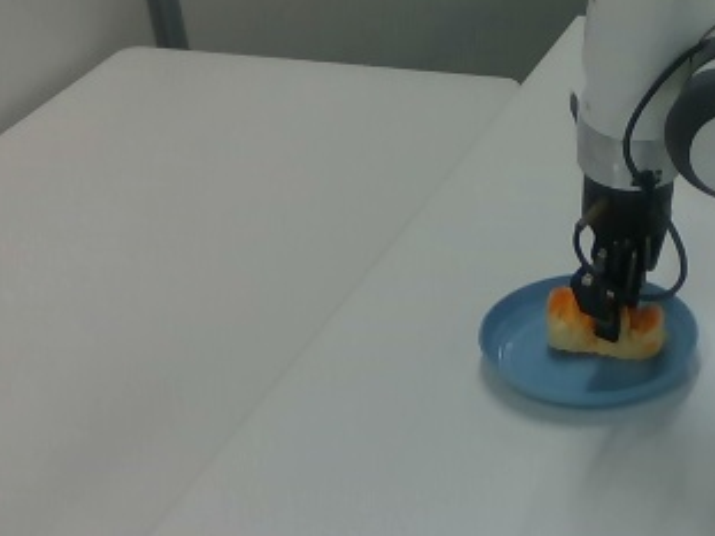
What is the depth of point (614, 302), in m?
1.198
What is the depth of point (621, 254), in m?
1.165
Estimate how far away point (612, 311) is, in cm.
120.4
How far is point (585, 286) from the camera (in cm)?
115.2
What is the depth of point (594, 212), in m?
1.136
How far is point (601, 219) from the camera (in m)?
1.135
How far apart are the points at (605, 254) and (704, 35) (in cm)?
21.0
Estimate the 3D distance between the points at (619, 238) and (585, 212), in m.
0.037
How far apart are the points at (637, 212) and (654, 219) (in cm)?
1.9
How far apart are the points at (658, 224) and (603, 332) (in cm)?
12.7
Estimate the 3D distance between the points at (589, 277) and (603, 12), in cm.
23.0
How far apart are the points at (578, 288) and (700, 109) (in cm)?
24.7
